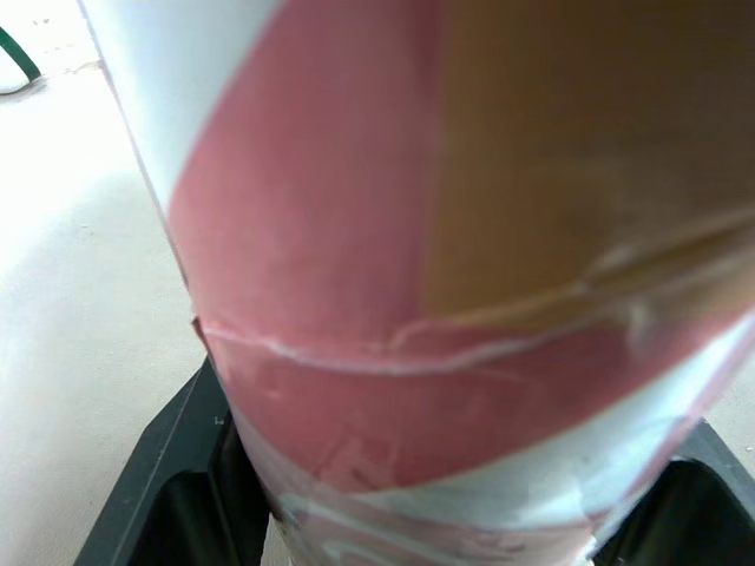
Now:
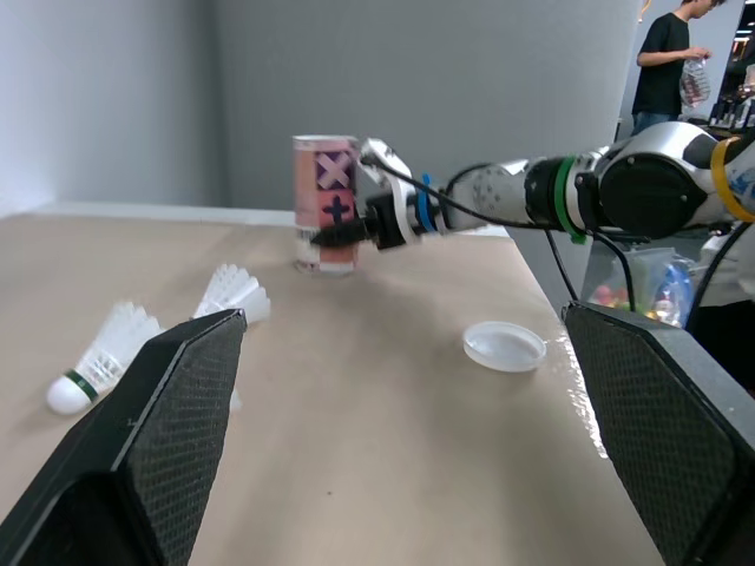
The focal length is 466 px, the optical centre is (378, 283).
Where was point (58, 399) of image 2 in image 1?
out of view
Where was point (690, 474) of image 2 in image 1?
on the gripper
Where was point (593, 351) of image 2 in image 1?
on the gripper
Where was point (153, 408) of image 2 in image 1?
on the gripper
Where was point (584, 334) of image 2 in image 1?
on the gripper
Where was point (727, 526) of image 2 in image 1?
on the gripper
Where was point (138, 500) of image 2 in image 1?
on the gripper
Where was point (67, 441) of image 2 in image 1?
on the gripper
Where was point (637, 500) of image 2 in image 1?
on the gripper
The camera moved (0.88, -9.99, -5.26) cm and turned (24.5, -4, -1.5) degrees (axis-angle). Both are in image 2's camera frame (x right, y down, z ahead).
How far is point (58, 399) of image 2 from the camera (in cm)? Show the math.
In image 1: out of view, so can't triangulate
Estimated depth ≈ 28.7 cm
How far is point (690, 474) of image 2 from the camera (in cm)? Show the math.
In image 1: it moves with the camera, so can't triangulate
Estimated depth ≈ 6.3 cm
